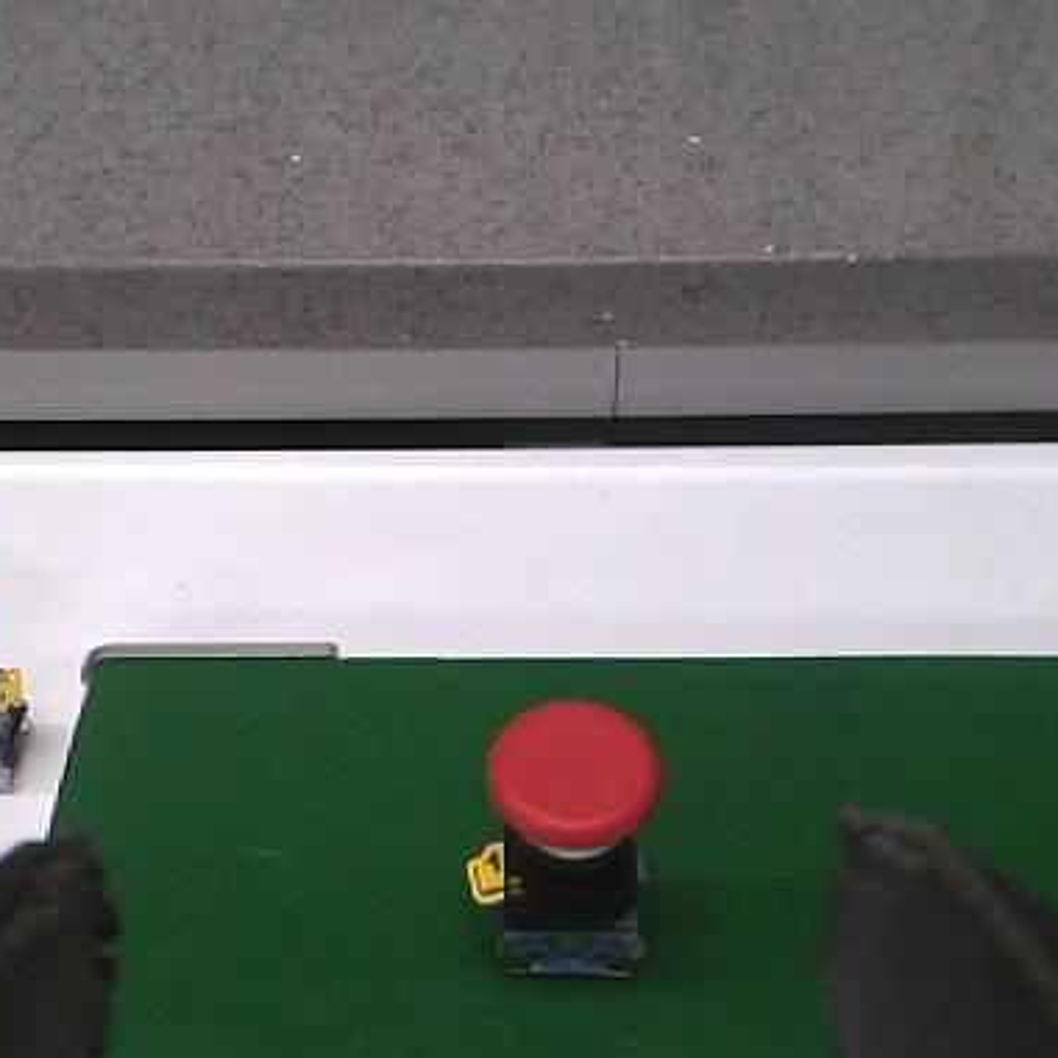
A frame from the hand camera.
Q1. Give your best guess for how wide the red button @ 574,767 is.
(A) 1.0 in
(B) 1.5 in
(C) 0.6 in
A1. (B) 1.5 in

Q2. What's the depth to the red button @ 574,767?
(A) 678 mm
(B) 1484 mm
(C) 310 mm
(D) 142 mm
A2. (C) 310 mm

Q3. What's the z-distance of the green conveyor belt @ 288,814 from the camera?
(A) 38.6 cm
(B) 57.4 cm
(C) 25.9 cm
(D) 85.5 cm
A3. (A) 38.6 cm

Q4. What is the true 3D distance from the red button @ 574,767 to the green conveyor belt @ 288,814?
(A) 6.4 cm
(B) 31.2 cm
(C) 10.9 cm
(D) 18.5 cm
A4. (C) 10.9 cm

